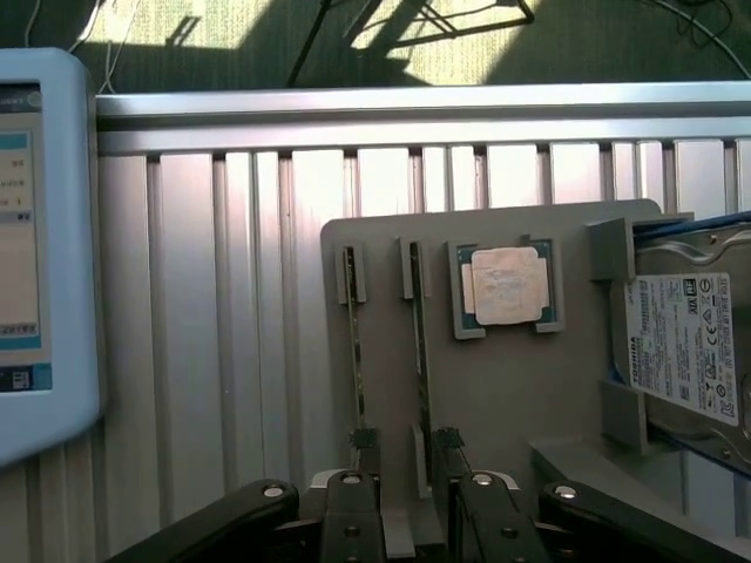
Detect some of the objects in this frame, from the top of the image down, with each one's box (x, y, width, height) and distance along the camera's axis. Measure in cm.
- light blue tablet device: [0, 49, 103, 418], 23.9 cm
- silver hard drive: [610, 224, 141, 251], 20.9 cm

